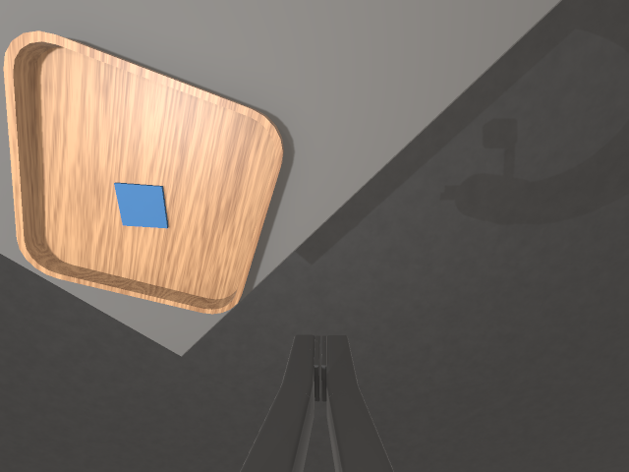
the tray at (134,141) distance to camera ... 0.289 m
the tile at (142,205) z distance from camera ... 0.313 m
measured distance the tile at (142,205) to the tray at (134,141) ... 0.069 m
